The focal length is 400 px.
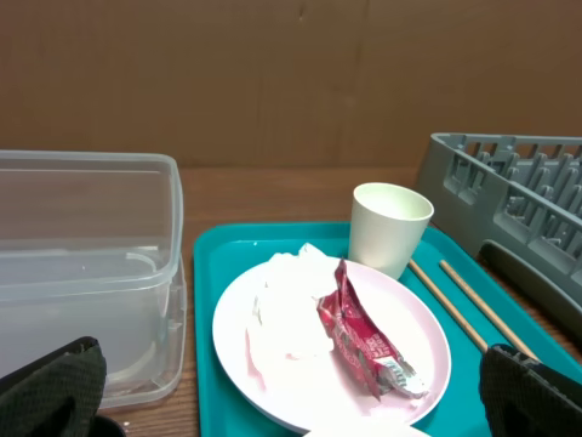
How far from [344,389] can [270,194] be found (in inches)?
12.69

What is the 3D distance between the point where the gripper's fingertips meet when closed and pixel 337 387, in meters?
0.216

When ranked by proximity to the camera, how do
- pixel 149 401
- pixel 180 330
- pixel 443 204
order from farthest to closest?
pixel 443 204
pixel 180 330
pixel 149 401

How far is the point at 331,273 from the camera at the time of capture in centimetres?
36.1

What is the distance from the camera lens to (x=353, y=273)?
1.297 feet

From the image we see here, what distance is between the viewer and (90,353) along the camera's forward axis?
0.293 ft

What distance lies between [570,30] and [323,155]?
49.1 cm

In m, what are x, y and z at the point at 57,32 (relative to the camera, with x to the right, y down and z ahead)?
(-0.284, -0.226, 0.477)

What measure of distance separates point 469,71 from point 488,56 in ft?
0.125

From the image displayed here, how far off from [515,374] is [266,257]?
1.142 feet

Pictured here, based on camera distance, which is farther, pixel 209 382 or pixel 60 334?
pixel 209 382

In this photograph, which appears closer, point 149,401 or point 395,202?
point 149,401

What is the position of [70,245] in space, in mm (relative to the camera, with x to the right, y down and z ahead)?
(-215, 27, 385)

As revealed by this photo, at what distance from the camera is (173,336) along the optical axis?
12.26 inches

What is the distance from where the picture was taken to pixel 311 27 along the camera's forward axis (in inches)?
21.82

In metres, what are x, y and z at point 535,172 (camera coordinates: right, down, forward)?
(0.393, -0.073, 0.625)

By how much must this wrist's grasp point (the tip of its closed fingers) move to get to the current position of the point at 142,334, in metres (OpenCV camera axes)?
(-0.089, 0.036, 0.142)

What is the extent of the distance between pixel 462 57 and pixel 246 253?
1.649 feet

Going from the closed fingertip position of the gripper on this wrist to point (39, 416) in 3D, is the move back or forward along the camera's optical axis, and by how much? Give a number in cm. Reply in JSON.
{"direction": "back", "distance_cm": 2.3}

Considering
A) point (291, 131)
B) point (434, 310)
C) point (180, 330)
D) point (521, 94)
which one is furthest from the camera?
point (521, 94)

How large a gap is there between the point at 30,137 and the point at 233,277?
0.368 m

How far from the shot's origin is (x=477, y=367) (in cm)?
32.5

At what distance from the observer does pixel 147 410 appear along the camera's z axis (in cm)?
25.9

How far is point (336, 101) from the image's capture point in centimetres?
62.3

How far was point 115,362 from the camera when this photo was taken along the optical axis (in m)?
0.244

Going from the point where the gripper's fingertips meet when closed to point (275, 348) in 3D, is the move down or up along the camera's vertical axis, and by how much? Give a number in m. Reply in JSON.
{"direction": "down", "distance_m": 0.067}

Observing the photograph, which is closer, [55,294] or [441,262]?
[55,294]
